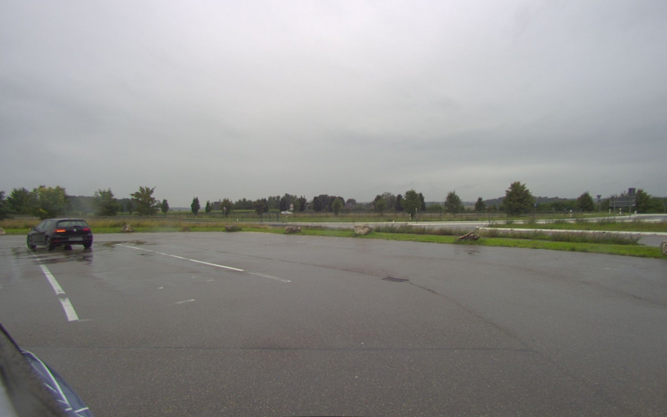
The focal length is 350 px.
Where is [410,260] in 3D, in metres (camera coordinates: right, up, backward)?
(2.12, -1.40, -9.65)

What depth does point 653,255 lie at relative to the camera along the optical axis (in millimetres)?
9050

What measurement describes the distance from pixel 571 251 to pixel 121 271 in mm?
12645

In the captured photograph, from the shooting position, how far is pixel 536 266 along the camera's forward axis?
8.09 m

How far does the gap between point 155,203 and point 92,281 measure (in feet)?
252

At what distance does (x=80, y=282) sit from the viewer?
303 inches

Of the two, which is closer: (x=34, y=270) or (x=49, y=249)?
(x=34, y=270)

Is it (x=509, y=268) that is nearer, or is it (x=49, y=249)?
(x=509, y=268)

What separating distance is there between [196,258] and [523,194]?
5490 centimetres

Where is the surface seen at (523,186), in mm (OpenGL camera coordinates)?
(29349, 3254, -53993)

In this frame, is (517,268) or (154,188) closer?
(517,268)

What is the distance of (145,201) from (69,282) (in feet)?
243

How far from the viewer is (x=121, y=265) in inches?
414

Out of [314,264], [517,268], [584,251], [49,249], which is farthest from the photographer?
[49,249]

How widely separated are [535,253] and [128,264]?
12.1m

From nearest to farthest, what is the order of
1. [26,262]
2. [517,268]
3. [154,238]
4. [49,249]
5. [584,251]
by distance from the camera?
[517,268]
[584,251]
[26,262]
[49,249]
[154,238]

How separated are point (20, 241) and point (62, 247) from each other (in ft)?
39.6

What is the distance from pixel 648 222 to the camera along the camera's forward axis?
97.5ft

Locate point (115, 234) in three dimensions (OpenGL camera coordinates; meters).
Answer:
(-17.65, -2.05, -27.87)

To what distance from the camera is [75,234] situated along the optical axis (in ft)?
51.8

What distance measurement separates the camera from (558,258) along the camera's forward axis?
29.9 feet

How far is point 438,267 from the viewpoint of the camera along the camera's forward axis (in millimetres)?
8476

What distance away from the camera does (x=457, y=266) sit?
8535 mm
